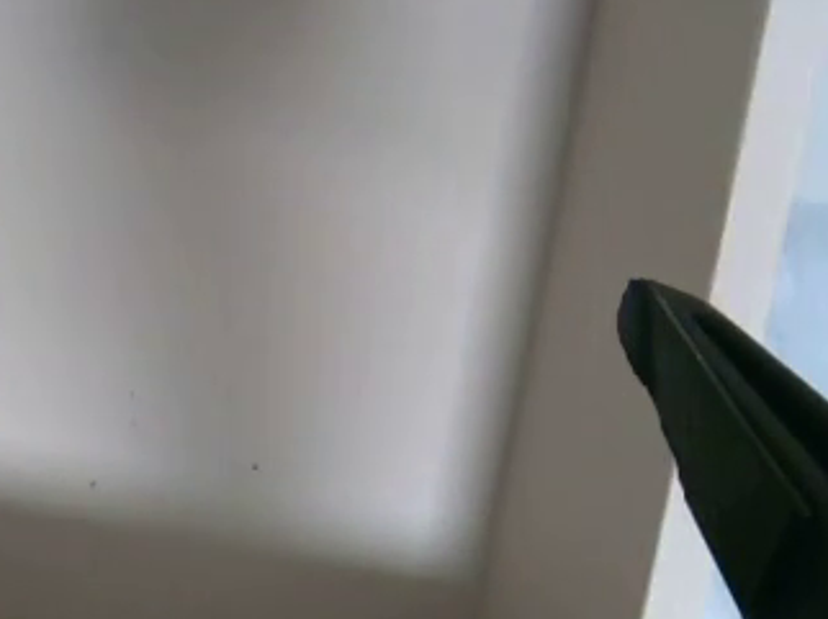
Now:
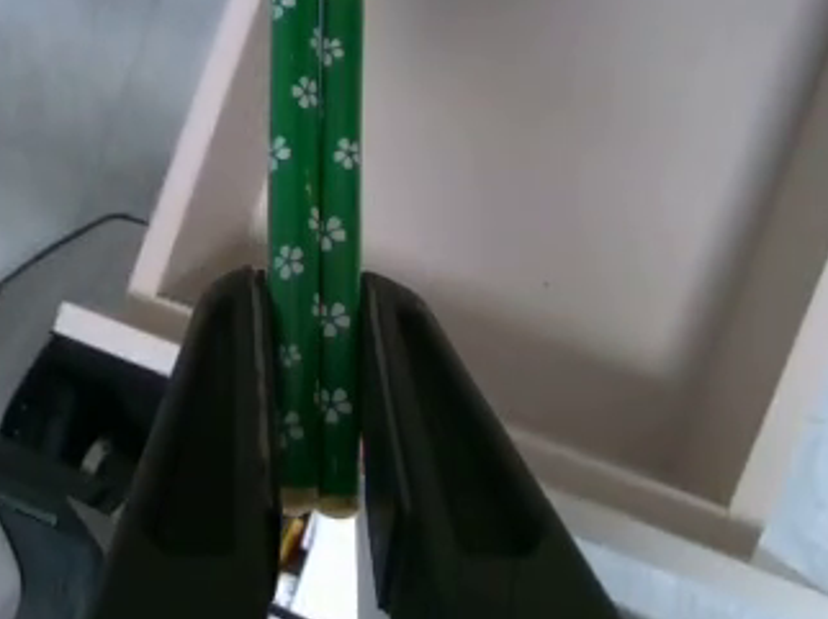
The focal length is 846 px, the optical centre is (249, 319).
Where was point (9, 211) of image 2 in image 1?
out of view
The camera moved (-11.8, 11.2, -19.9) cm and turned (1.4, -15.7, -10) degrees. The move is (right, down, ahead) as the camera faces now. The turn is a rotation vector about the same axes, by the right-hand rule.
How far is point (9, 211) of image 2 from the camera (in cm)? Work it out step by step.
Match in image 1: out of view, so can't triangulate
Depth by eye ~ 109.4 cm
